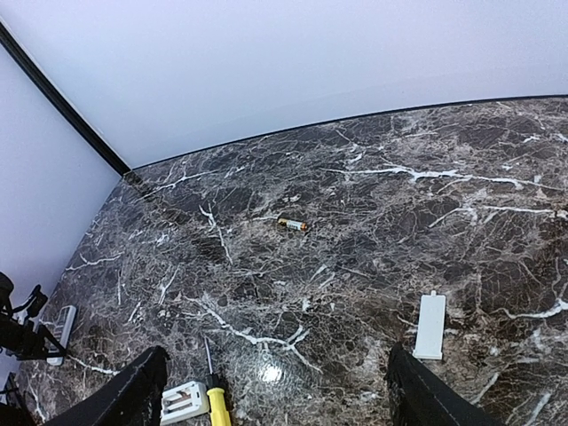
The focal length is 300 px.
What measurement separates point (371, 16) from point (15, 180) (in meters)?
0.901

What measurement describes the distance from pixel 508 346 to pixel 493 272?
0.074 metres

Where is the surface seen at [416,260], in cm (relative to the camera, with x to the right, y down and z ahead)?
(14.4, 4.8, 28.7)

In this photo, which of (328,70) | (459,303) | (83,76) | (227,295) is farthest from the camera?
(83,76)

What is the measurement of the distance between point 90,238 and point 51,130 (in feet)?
1.149

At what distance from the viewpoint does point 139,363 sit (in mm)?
78

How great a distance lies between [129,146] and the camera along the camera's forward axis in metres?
0.814

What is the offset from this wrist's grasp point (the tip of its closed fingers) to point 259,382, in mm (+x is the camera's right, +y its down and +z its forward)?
(-17, 121, 187)

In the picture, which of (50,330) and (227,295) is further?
(50,330)

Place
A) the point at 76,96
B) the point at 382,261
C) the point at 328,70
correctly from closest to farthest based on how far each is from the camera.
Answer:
the point at 382,261
the point at 328,70
the point at 76,96

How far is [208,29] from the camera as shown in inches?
17.89

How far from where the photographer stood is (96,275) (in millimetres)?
573

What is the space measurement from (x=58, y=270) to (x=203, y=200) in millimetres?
541

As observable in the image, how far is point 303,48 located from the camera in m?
0.438

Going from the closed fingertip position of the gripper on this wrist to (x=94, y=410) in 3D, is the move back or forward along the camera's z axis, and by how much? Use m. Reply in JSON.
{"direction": "back", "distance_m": 0.040}

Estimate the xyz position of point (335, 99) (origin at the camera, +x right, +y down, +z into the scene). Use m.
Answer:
(0.105, -0.199, 0.501)

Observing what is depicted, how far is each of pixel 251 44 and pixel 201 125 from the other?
24.5cm

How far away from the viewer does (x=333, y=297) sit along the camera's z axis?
0.307 meters

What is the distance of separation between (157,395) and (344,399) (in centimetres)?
21.0

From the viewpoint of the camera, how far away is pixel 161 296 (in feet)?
1.413

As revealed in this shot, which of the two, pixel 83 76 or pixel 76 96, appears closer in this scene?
pixel 83 76

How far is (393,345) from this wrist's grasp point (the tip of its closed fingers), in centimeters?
19.9

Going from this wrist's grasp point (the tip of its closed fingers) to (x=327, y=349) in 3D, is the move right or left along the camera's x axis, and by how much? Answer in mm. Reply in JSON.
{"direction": "right", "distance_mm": 50}

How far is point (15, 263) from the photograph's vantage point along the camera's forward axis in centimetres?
59.6

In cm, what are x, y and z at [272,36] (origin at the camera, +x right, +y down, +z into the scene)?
(-0.5, -28.7, 43.7)

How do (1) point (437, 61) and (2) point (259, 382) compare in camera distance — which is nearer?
(2) point (259, 382)

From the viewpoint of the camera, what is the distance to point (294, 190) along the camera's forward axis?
0.442 metres
